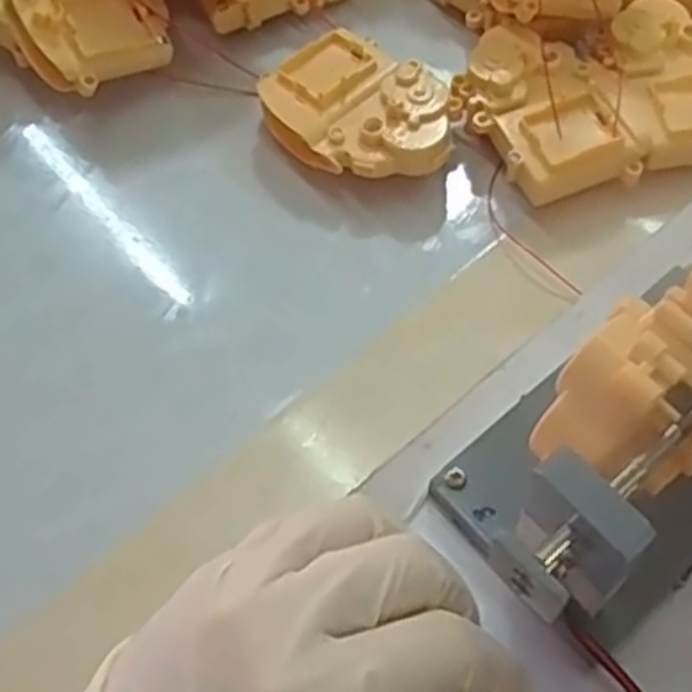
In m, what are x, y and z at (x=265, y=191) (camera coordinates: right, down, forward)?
(-0.040, -0.078, 0.433)

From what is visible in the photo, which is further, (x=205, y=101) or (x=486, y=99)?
(x=205, y=101)

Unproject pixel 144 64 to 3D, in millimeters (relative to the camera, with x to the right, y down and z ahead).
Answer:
(-104, -145, 443)

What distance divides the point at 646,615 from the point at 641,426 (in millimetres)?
78

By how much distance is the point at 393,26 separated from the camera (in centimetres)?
49.0

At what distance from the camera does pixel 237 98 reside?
464mm

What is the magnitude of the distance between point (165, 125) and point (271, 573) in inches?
11.73

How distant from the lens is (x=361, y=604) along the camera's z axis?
0.714ft

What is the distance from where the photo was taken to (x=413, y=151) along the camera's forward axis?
0.403m

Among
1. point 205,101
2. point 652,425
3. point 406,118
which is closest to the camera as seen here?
point 652,425

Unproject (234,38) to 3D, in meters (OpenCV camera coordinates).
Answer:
(-0.064, -0.176, 0.488)

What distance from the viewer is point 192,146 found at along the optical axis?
17.66 inches

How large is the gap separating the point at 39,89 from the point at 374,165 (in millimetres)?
205

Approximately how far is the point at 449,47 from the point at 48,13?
0.215 meters

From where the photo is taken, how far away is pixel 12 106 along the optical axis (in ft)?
1.568

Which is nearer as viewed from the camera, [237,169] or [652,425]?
[652,425]

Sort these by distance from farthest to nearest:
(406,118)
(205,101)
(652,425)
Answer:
(205,101), (406,118), (652,425)

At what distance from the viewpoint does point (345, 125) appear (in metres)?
0.412

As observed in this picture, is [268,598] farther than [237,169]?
No

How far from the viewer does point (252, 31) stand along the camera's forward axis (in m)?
0.479

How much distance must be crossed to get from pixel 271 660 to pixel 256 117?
0.315m

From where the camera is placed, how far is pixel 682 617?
257 mm

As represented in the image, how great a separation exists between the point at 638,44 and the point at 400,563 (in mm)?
307
